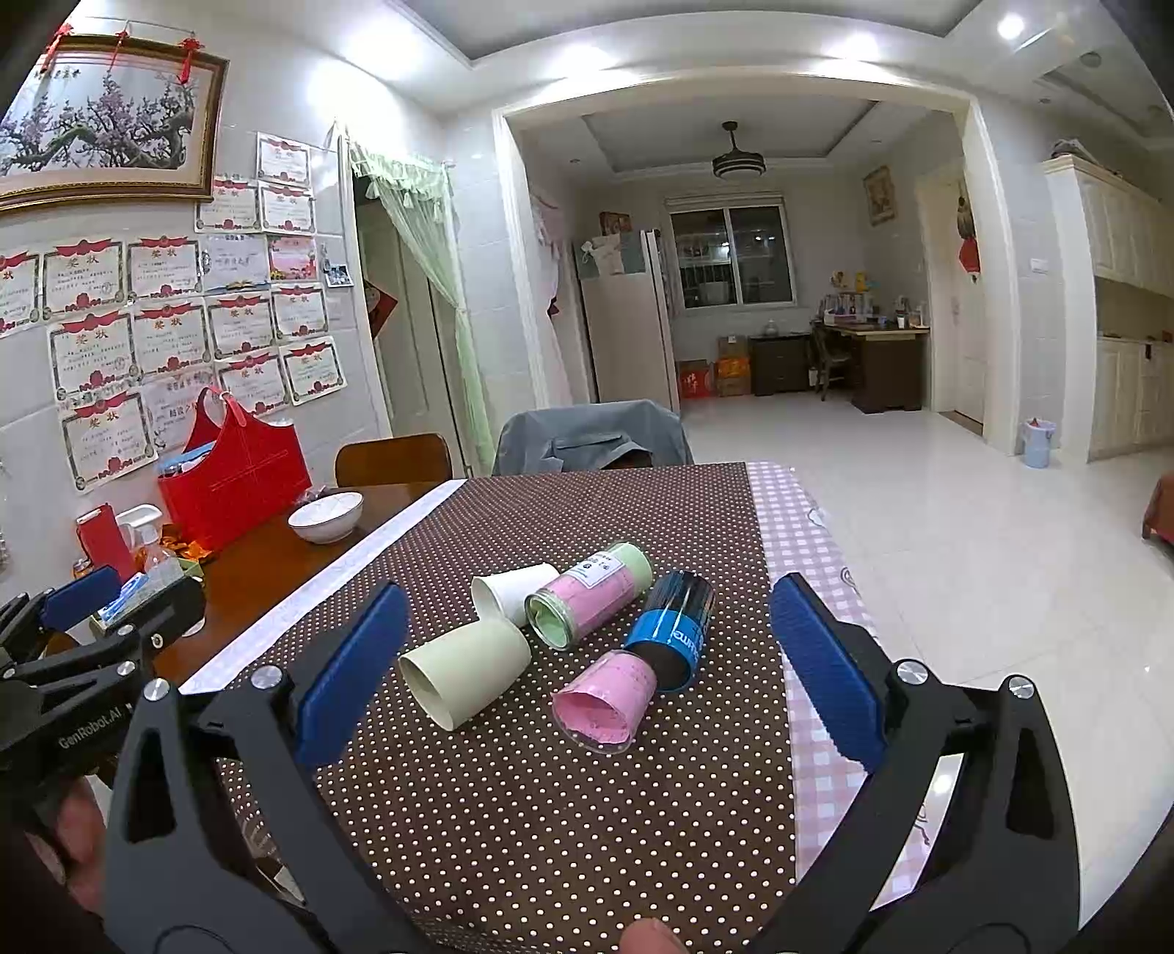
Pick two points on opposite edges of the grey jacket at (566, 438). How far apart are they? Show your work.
True size: about 50.4 cm
Opposite edges: (497, 443), (684, 431)
Size in the image = sqrt((684 - 497)^2 + (443 - 431)^2) = 187 px
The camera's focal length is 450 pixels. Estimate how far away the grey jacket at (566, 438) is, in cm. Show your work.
Depth = focal length * true size / size in the image = 450 * 50.4 / 187 = 121.3 cm
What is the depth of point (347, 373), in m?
1.548
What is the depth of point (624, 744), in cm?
29.9
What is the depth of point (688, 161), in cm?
400.4
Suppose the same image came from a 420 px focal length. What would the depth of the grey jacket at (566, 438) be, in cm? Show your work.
Depth = focal length * true size / size in the image = 420 * 50.4 / 187 = 113.2 cm
